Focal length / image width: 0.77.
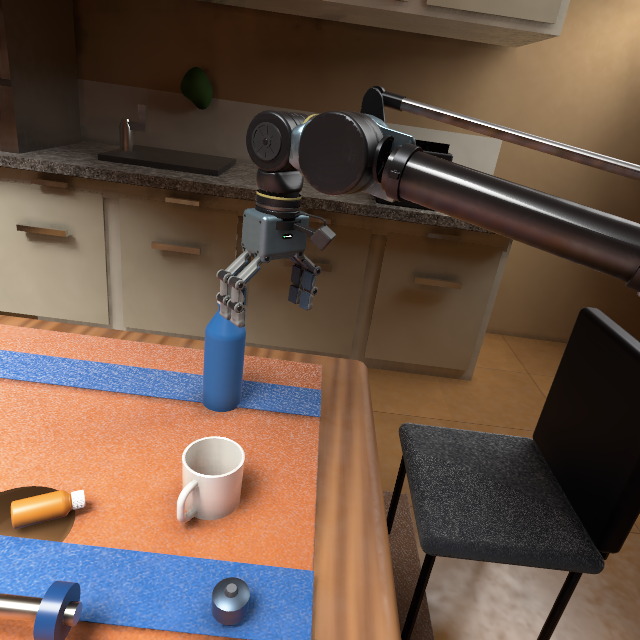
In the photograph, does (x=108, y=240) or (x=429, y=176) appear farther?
(x=108, y=240)

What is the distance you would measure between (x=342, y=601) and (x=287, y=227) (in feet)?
1.64

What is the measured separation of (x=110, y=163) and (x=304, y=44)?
125.7 centimetres

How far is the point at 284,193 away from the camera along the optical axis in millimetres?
666

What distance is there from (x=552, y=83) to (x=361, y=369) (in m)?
2.49

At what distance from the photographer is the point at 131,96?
289.8 cm

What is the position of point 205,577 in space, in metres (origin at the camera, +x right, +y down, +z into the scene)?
(-0.146, 0.329, 0.635)

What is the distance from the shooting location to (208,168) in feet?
8.22

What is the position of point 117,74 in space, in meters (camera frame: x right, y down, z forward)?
(-1.162, -1.409, 2.852)

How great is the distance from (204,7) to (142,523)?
2847mm

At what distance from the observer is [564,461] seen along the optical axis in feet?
4.41

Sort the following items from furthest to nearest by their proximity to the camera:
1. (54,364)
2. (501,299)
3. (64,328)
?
1. (501,299)
2. (64,328)
3. (54,364)

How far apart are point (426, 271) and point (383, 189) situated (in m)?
1.99

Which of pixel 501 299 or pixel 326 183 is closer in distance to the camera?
pixel 326 183

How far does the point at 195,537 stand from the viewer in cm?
69.5

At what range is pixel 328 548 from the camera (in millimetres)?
717

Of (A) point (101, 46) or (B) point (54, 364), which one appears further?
(A) point (101, 46)

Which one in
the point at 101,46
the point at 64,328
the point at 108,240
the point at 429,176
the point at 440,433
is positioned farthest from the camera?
the point at 101,46

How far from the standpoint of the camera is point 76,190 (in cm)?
240.9

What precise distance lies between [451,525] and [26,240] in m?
2.41

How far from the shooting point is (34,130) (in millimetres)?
2458

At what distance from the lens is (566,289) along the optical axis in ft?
10.88

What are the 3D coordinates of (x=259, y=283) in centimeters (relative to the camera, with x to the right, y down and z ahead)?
(-31.4, -19.0, 258.2)
